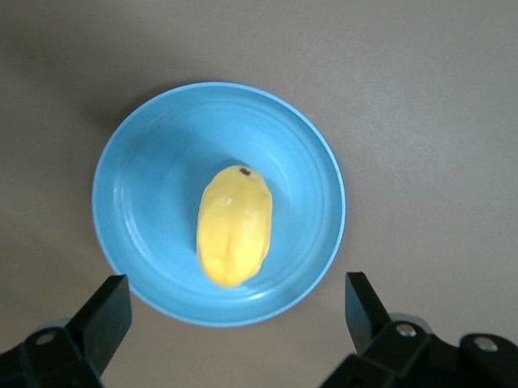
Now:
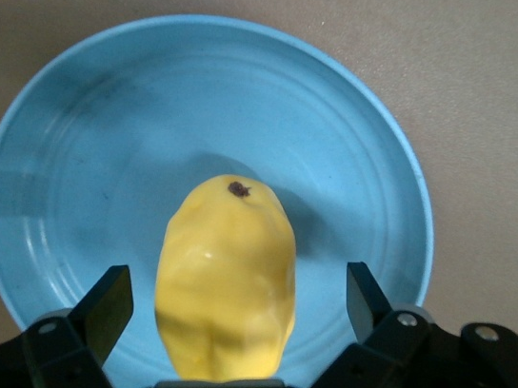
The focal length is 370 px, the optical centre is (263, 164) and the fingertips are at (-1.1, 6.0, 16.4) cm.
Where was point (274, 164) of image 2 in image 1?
[261, 163]
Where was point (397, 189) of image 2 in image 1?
[328, 181]
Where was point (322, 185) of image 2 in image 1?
[288, 177]
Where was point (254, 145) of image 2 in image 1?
[251, 152]
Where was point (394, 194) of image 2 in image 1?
[327, 183]
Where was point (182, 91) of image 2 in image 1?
[212, 121]
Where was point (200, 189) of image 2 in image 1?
[225, 171]
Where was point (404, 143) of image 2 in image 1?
[331, 156]
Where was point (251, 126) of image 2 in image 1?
[250, 142]
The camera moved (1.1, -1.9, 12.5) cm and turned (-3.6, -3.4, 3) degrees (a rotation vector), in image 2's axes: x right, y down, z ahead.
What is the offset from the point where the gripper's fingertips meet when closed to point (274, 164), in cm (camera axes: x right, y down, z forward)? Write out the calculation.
In image 1: (261, 163)
Lens distortion: small
Corrected for the turn = (261, 163) rotated by (3.6, 3.4, -3) degrees = (282, 139)
Disparity in y = 139 − 164 = -25 px
Pixels from centre = 139 − 164 = -25 px
Depth = (focal length × move down − pixels from centre × move ahead) ÷ disparity = (370 × (-1.9) − (-25) × 12.5) ÷ (-25) = (-703 − (-312.5)) ÷ (-25) = -390.5 ÷ (-25) = 15.6 cm
Right of the camera = (x − centre x) × depth ÷ focal length = (274 − 263) × 15.6 ÷ 370 = 0.5 cm
Down from the camera = (y − centre y) × depth ÷ focal length = (164 − 164) × 15.6 ÷ 370 = 0.0 cm
From the fingertips = (right, down, depth) − fingertips = (0.5, 0.0, 15.6) − (-1.1, 6.0, 16.4) = (1.6, -6.0, -0.8) cm
Is that point where the fingertips would close? no
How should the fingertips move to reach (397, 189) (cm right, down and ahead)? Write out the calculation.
In image 1: (328, 181)
Lens distortion: small
Corrected for the turn = (328, 181) rotated by (3.6, 3.4, -3) degrees = (351, 154)
Disparity in x = 351 − 397 = -46 px
Pixels from centre = 351 − 263 = 88 px
Depth = (focal length × move right − pixels from centre × move ahead) ÷ disparity = (370 × 1.1 − 88 × 12.5) ÷ (-46) = (407 − 1100) ÷ (-46) = -693 ÷ (-46) = 15.1 cm
Right of the camera = (x − centre x) × depth ÷ focal length = (397 − 263) × 15.1 ÷ 370 = 5.5 cm
Down from the camera = (y − centre y) × depth ÷ focal length = (189 − 164) × 15.1 ÷ 370 = 1.0 cm
From the fingertips = (right, down, depth) − fingertips = (5.5, 1.0, 15.1) − (-1.1, 6.0, 16.4) = (6.6, -5.0, -1.3) cm
Is that point where the fingertips would close? no
